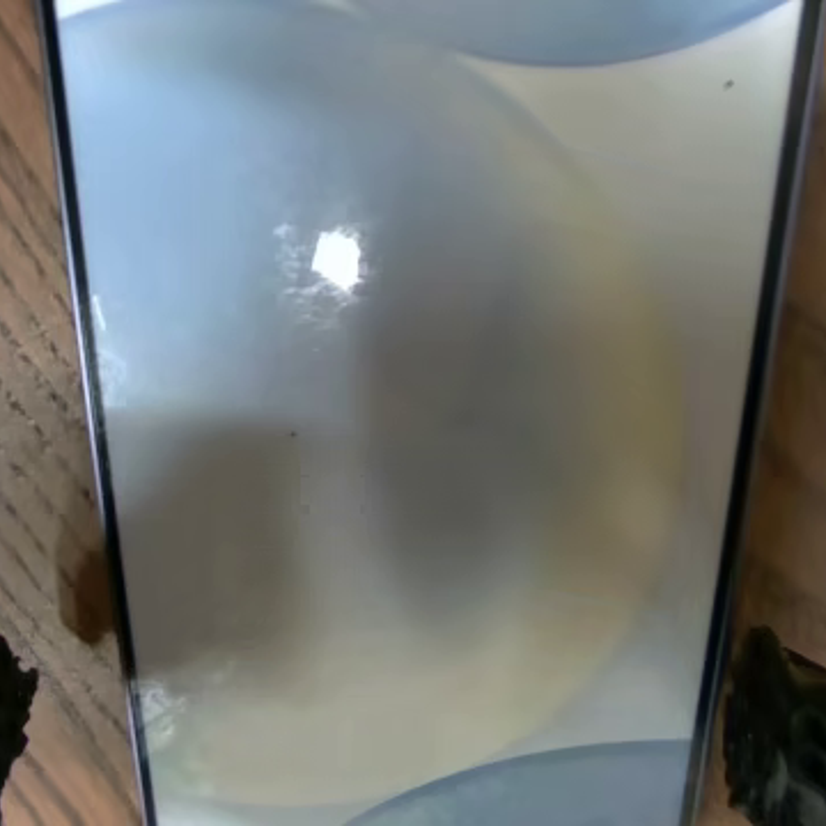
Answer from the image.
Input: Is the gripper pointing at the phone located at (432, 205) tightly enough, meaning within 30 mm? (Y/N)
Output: N
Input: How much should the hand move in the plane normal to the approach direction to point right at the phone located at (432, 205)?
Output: 6 mm to the right / 58 mm up
